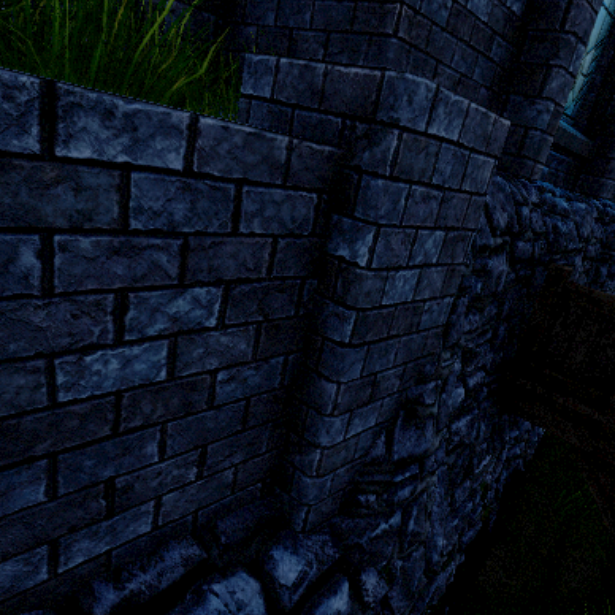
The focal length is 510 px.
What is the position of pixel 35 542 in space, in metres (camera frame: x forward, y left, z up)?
(1.75, 0.96, -0.84)

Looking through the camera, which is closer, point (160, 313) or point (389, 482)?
point (160, 313)

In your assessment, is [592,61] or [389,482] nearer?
[389,482]

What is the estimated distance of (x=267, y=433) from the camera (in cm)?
253

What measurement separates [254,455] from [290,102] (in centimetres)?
167

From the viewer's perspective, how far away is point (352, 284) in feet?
7.42

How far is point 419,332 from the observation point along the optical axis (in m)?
2.79

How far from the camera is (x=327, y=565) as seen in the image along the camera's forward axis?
2.69 m

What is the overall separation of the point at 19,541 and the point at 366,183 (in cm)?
186

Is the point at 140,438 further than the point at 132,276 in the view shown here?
Yes

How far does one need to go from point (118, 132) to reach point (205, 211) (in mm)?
383

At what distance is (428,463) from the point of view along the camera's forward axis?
3.16 m

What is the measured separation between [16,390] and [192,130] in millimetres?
959

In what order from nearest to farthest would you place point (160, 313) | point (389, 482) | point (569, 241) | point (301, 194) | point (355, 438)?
1. point (160, 313)
2. point (301, 194)
3. point (355, 438)
4. point (389, 482)
5. point (569, 241)

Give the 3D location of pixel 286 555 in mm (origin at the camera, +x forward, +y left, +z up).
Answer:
(2504, 111, -1295)

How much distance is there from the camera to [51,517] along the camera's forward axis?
176cm

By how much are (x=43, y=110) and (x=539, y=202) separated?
524cm

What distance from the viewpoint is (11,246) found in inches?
55.7

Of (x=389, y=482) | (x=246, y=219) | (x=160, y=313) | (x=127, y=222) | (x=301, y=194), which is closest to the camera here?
(x=127, y=222)

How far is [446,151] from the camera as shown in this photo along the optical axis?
2.33 m

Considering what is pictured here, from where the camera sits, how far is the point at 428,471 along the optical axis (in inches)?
125

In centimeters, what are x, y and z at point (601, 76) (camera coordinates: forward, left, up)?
(639, -357, 274)

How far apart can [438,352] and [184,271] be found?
5.90 ft
